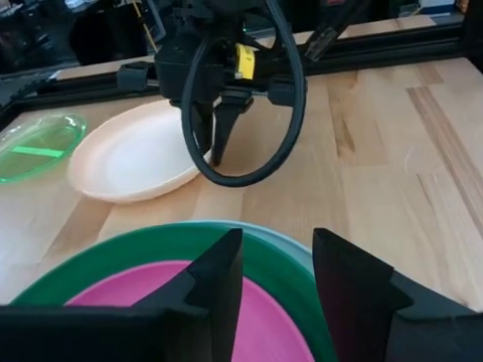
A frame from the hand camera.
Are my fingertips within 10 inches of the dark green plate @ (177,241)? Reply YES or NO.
YES
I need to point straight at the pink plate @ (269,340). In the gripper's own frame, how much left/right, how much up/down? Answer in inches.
right: 0.1 inches, down: 3.7 inches
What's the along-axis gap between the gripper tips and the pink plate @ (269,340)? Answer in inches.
~2.0 inches
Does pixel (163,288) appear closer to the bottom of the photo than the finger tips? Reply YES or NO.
YES
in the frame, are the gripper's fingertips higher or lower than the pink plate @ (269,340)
higher
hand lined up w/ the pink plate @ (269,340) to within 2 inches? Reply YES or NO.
NO
